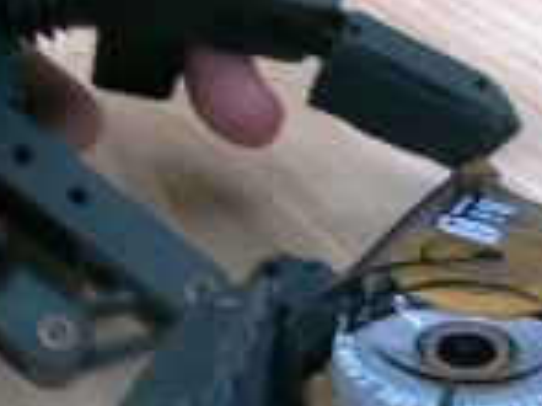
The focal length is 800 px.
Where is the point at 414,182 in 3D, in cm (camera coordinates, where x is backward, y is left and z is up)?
(-18.9, -3.4, 0.5)

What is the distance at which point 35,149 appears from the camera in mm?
132

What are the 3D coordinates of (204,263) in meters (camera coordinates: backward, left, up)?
(-0.131, 0.010, -0.010)

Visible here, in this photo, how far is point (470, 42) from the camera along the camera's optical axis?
21.6cm

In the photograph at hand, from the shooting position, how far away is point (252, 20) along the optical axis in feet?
0.521

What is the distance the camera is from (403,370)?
0.271 ft

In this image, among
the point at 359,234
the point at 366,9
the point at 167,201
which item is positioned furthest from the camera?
the point at 366,9

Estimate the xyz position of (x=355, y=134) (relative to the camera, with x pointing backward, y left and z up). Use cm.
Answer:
(-20.6, -2.2, 1.7)

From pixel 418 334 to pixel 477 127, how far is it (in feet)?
0.267

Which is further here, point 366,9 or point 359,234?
point 366,9

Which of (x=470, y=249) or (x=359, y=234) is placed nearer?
(x=470, y=249)

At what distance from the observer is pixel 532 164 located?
0.594 ft

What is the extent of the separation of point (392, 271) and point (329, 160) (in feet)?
0.354

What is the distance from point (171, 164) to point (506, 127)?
96 mm

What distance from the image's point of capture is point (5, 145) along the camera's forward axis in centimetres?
13.1

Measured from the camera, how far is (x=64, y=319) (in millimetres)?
124

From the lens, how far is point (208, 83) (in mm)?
168

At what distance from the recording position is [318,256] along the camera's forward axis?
18.3 cm

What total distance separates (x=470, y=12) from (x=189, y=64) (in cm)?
9.2

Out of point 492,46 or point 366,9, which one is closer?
point 492,46

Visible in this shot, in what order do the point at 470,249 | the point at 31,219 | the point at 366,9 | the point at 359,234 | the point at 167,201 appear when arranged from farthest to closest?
the point at 366,9, the point at 167,201, the point at 359,234, the point at 31,219, the point at 470,249

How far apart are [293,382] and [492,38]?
152 millimetres

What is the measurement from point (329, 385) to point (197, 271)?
4.8 centimetres
